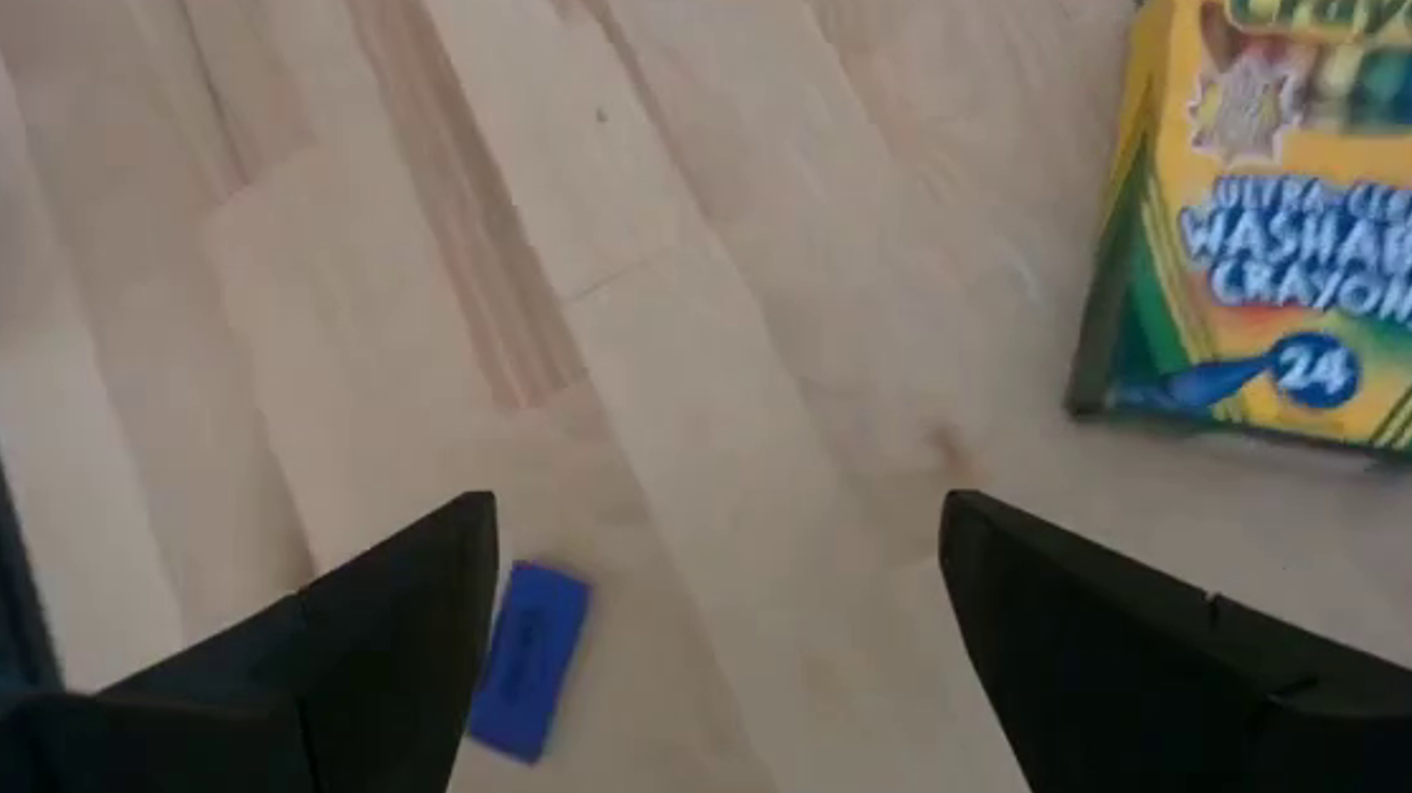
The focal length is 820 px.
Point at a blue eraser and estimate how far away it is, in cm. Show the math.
Position in the image: (528, 657)
Edge pixels: (505, 755), (554, 566)
Apparent size = √((554 − 505)² + (755 − 566)²) = 195 px
Real size ≈ 5.0 cm
Depth = focal length × real size ÷ apparent size = 820 × 5.0 ÷ 195 = 21.0 cm
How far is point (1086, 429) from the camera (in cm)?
18.8
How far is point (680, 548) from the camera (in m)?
0.206
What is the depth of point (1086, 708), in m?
0.077
